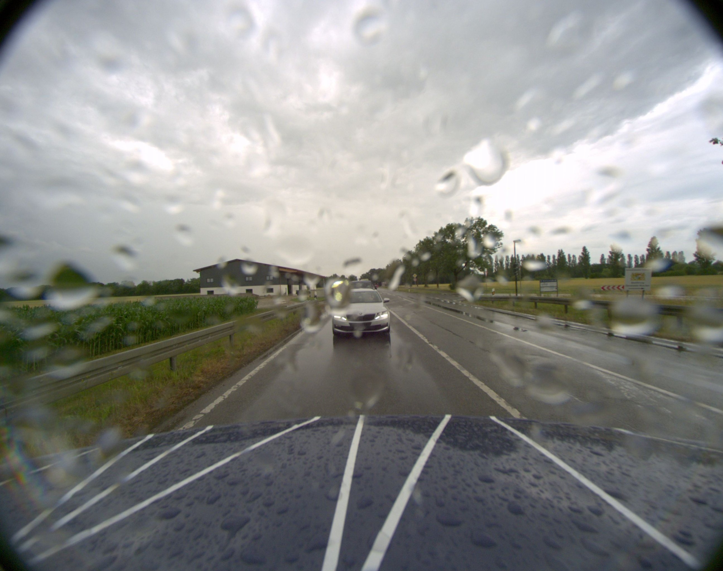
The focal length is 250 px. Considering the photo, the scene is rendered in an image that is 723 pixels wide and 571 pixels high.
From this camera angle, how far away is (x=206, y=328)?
15.6 meters

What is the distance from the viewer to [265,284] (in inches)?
2767

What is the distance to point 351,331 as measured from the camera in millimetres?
6854

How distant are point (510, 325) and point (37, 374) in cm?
1589

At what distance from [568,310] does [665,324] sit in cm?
288

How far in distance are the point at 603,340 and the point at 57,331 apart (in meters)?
18.9

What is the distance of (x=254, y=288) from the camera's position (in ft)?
230

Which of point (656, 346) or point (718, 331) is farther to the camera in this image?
point (718, 331)

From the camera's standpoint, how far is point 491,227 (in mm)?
42017

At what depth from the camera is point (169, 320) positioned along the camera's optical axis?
43.6 feet

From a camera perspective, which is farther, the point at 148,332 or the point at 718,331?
the point at 148,332

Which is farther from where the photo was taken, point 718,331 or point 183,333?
point 183,333

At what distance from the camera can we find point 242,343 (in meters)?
7.20

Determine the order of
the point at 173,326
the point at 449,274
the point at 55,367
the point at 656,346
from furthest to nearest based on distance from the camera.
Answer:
the point at 449,274, the point at 173,326, the point at 55,367, the point at 656,346

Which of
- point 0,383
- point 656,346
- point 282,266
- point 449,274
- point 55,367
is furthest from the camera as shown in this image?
point 282,266

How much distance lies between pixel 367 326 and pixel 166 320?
11.8 m

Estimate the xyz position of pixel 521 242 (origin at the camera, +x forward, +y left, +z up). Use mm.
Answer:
(20631, -12890, 3731)

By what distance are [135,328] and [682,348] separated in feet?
60.6

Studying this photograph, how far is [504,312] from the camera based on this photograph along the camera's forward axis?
13484 mm

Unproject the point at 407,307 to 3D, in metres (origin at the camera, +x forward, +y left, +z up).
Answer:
(17.12, -3.03, -1.31)

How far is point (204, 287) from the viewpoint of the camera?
70.3m

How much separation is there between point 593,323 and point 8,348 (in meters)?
19.1

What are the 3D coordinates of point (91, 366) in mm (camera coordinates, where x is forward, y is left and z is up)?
(8315, 8883, -2564)
